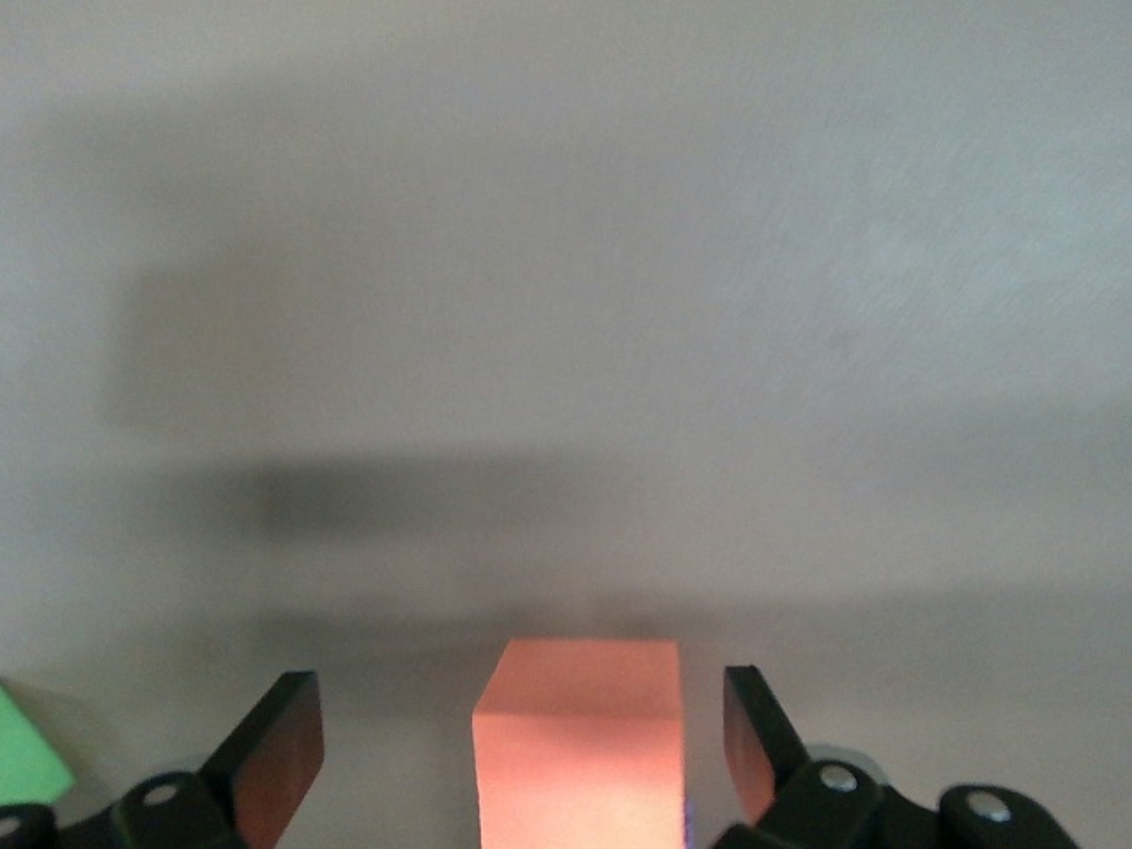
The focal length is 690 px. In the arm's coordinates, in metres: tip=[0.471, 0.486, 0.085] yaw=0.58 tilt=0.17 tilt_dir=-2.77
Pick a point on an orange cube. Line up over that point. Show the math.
Orange cube: pixel (581, 743)
Going straight down, the gripper lands at: (578, 570)
Gap right in the image ≈ 0.008 m
Gap up in the image ≈ -0.035 m
Image right, in the arm's axes = (cos(yaw), sin(yaw)) = (cos(0.58), sin(0.58)) = (0.836, 0.548)
Image up, in the arm's axes = (-sin(yaw), cos(yaw)) = (-0.548, 0.836)
Move = gap right · image right + gap up · image up = 0.008 · (0.836, 0.548) + (-0.035) · (-0.548, 0.836) = (0.026, -0.025) m
New position = tip + move = (0.471, 0.486) + (0.026, -0.025) = (0.497, 0.461) m
Length of the move = √(0.026² + (-0.025)²) = 0.036 m
Already lined up (within 0.02 m)? 0.036 ≥ 0.02, so no
